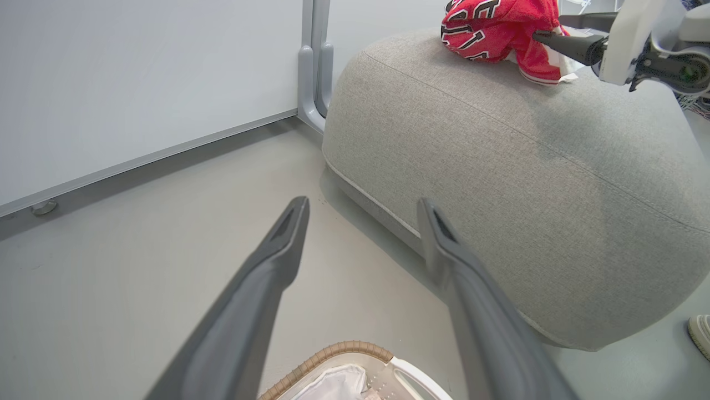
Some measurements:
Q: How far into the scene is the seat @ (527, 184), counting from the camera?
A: It's about 31.0 centimetres away.
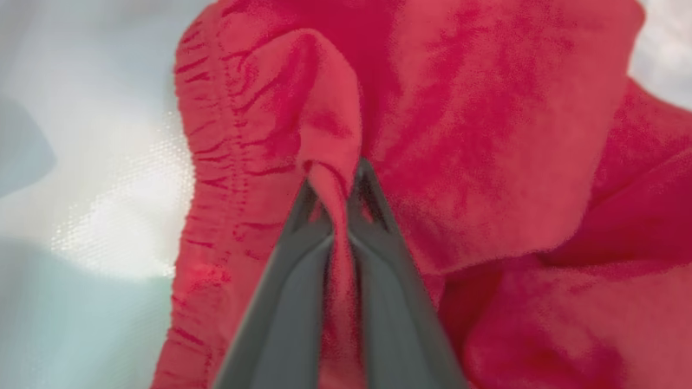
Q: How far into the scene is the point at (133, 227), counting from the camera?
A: It's about 13.7 centimetres away.
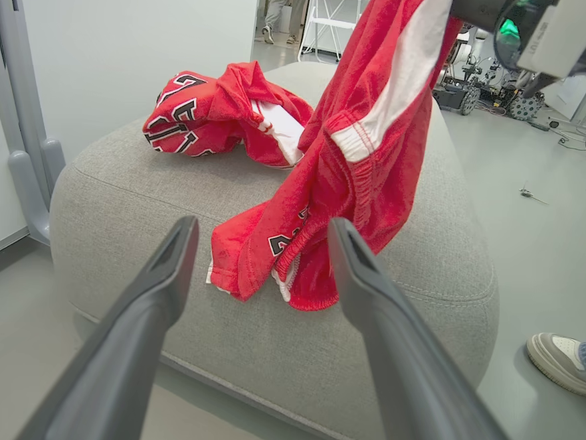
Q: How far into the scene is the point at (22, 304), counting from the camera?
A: It's about 53.6 centimetres away.
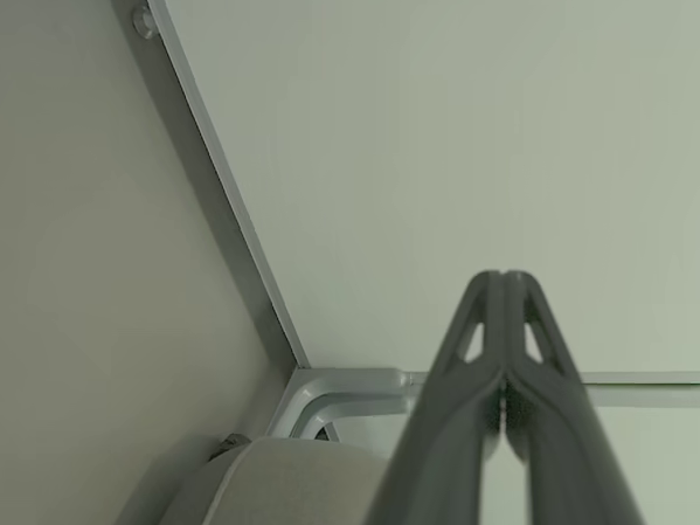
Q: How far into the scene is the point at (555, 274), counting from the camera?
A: It's about 74.5 centimetres away.
